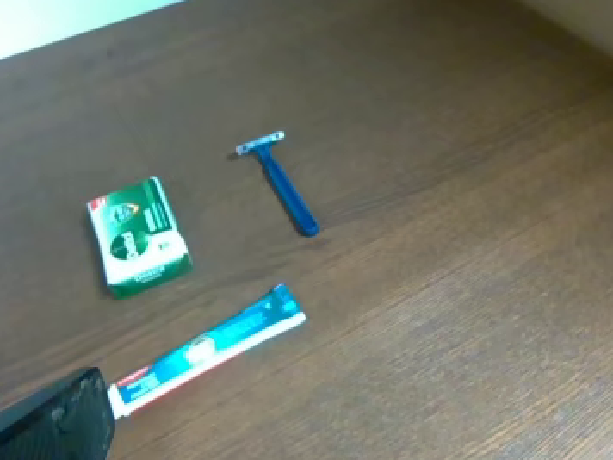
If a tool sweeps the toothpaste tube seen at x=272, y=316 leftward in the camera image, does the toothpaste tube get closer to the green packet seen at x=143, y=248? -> yes
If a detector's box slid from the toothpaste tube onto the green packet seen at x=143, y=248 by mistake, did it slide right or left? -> left
